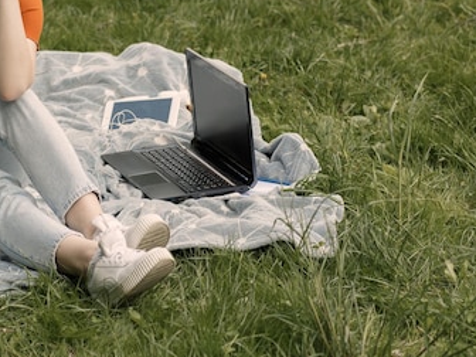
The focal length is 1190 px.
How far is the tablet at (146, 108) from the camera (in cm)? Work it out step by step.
Opposite edges: (103, 113), (180, 108)
Real size ≈ 32.2 cm
Apparent size = sqrt((180 - 103)^2 + (113 - 108)^2) = 77 px
Distance = focal length * real size / apparent size = 1190 * 32.2 / 77 = 497.6 cm
